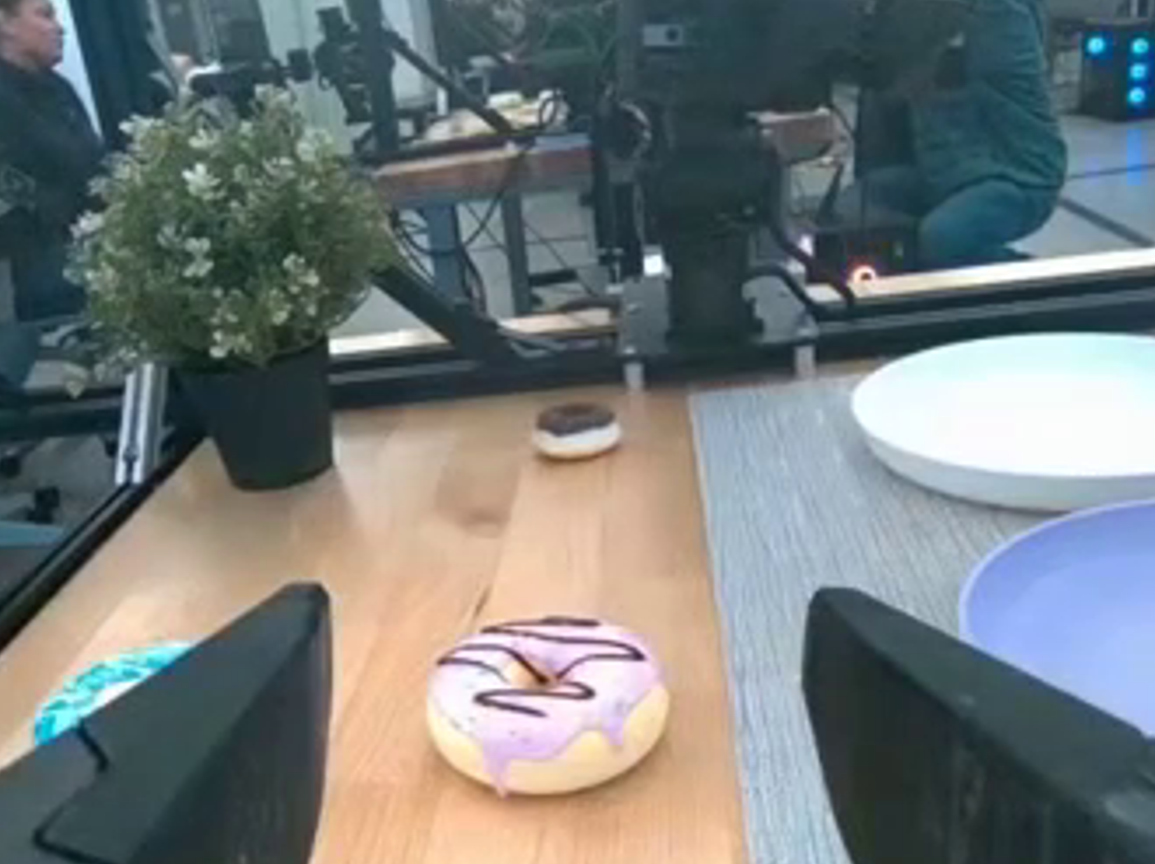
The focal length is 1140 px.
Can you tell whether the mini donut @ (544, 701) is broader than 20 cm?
no
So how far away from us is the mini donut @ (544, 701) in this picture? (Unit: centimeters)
about 37.3 cm
